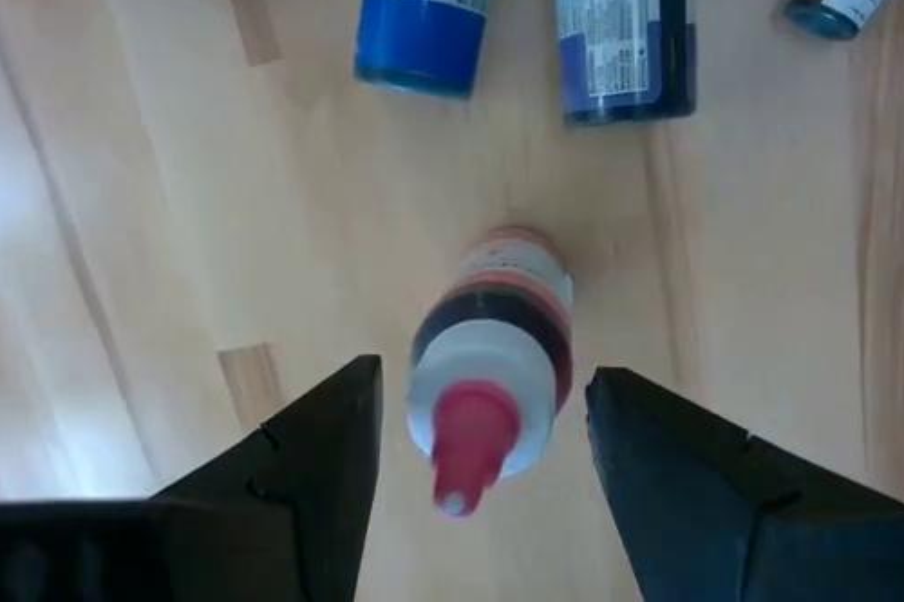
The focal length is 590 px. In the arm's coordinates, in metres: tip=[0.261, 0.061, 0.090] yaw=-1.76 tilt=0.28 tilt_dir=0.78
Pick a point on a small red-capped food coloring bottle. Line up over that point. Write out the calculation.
Small red-capped food coloring bottle: pixel (489, 358)
Spot straight below the gripper: (489, 385)
Offset right in the picture ≈ 0.002 m
Offset up in the picture ≈ 0.010 m
Picture right, in the arm's axes = (cos(yaw), sin(yaw)) = (cos(-1.76), sin(-1.76)) = (-0.188, -0.982)
Picture up, in the arm's axes = (-sin(yaw), cos(yaw)) = (0.982, -0.188)
Move = offset right * picture right + offset up * picture up = 0.002 * (-0.188, -0.982) + 0.010 * (0.982, -0.188) = (0.009, -0.004) m
Target = tip + move = (0.261, 0.061) + (0.009, -0.004) = (0.270, 0.057) m
Length of the move = sqrt(0.009^2 + (-0.004)^2) = 0.010 m
Already lined up (within 0.02 m)? 0.010 < 0.02, so yes
